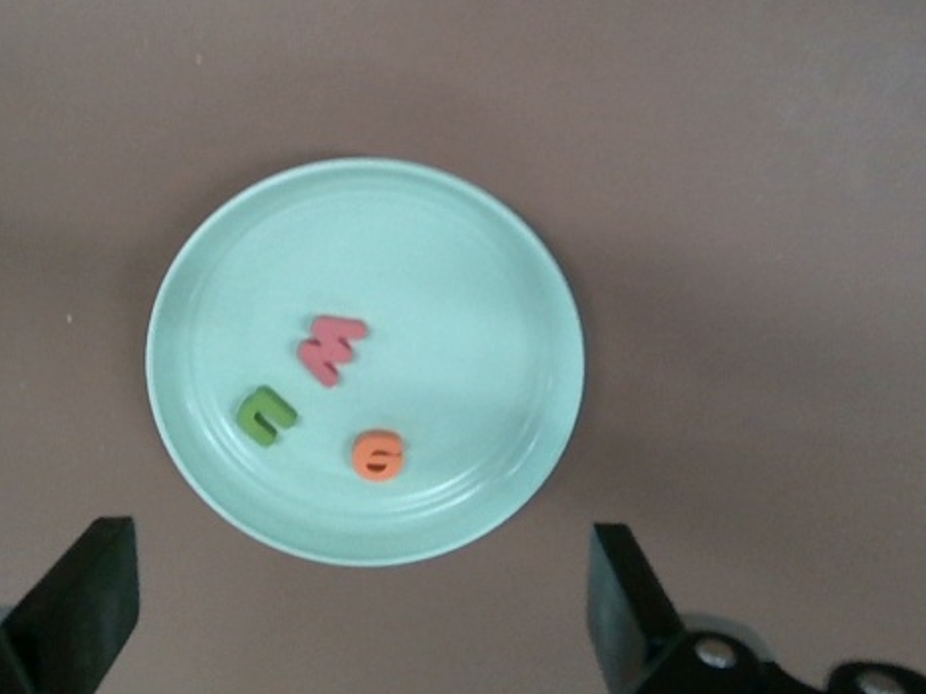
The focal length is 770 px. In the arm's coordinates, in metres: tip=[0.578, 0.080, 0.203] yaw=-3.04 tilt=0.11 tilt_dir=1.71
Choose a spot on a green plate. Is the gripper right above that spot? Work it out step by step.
Green plate: pixel (201, 277)
Going straight down, the gripper lands at: (390, 289)
Error right in the image: about -0.085 m
Error up in the image: about 0.010 m
Image right, in the arm's axes = (cos(yaw), sin(yaw)) = (cos(-3.04), sin(-3.04)) = (-0.995, -0.101)
Image up, in the arm's axes = (-sin(yaw), cos(yaw)) = (0.101, -0.995)
Move = error right * image right + error up * image up = -0.085 * (-0.995, -0.101) + 0.010 * (0.101, -0.995) = (0.086, -0.001) m
Goal = tip + move = (0.578, 0.080) + (0.086, -0.001) = (0.664, 0.079) m
Distance to move = sqrt(0.086^2 + (-0.001)^2) = 0.086 m
Lined up (within 0.02 m)? 0.086 >= 0.02, so no
